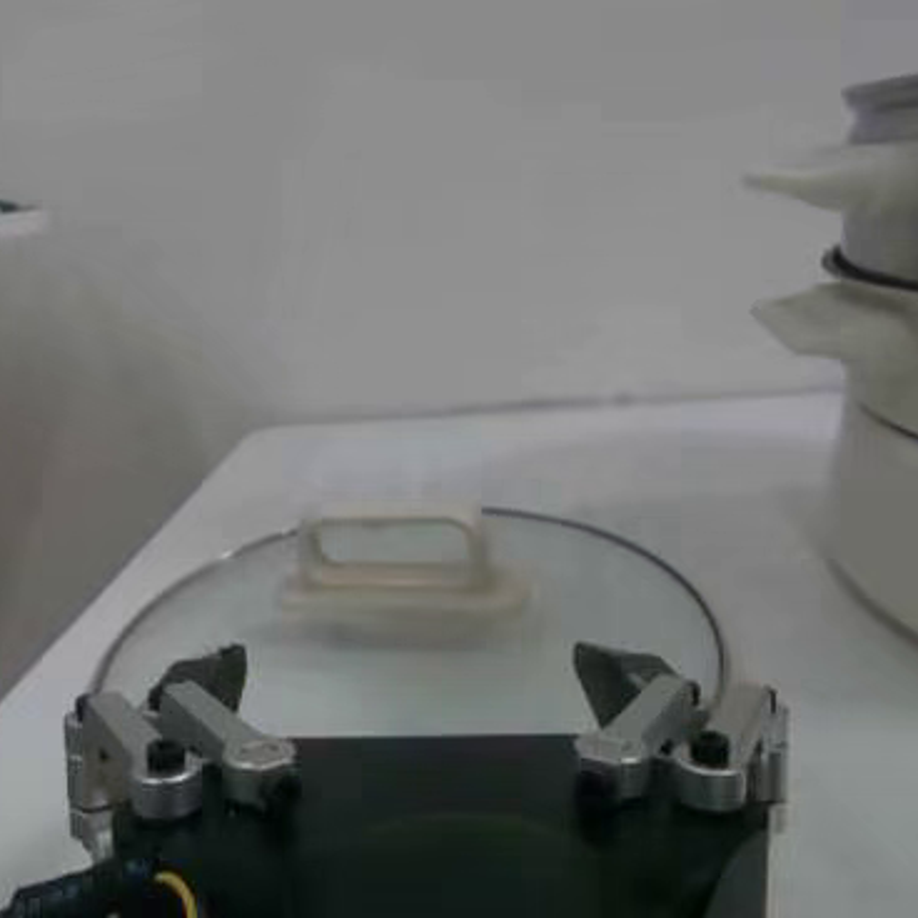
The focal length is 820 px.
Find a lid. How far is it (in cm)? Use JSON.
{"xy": [407, 644], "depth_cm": 38.1}
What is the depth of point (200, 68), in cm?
65.3
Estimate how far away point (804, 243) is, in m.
0.630
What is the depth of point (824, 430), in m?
0.581
